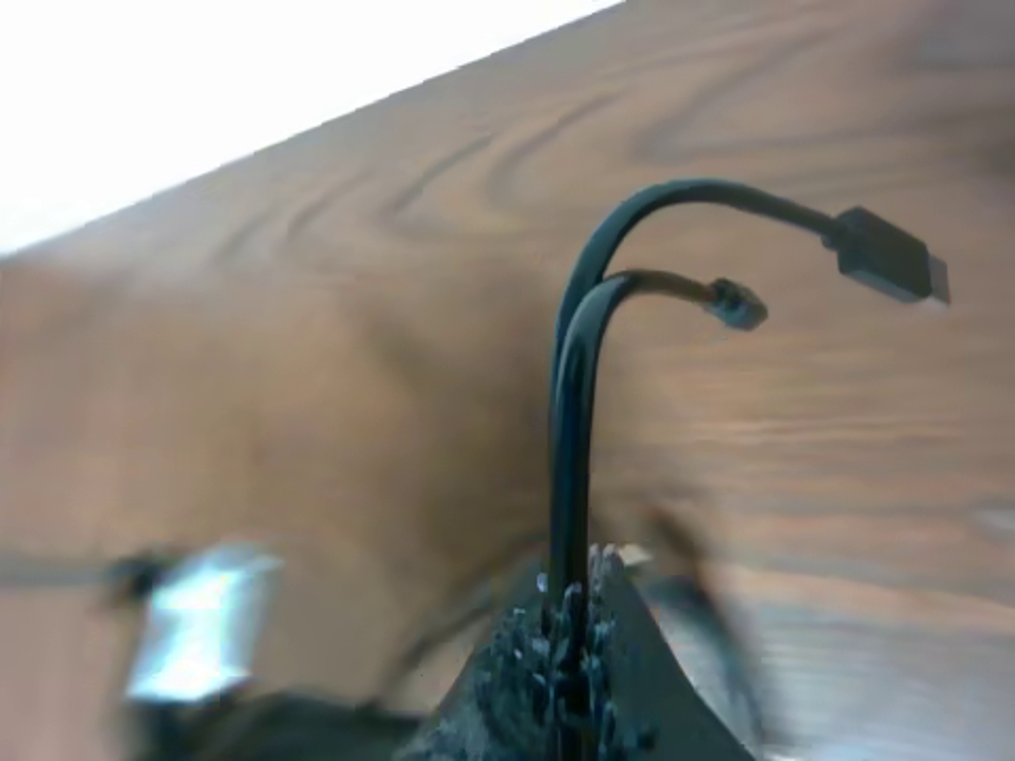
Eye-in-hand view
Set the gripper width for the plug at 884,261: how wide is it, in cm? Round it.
3 cm
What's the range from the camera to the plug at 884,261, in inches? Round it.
12 in
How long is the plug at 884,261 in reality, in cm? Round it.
5 cm
